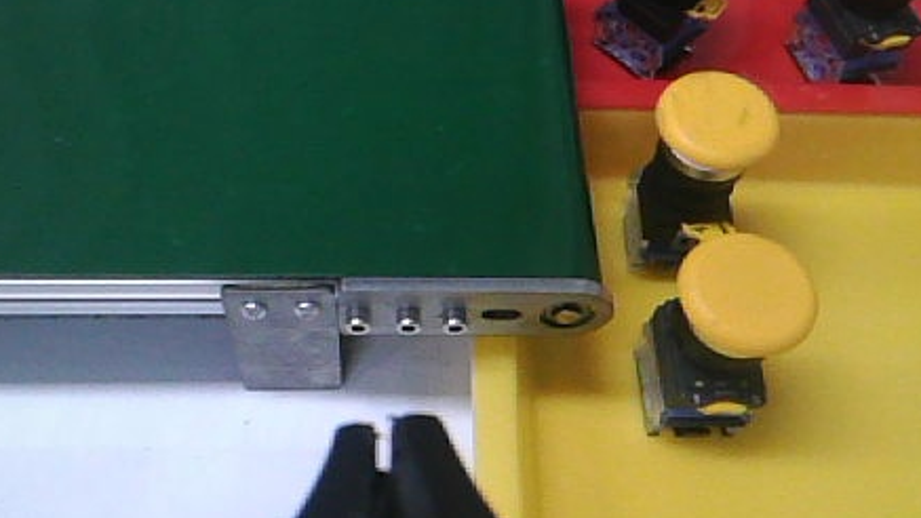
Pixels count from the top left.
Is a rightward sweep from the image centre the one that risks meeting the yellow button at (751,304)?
yes
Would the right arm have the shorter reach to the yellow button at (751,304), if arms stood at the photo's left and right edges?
yes
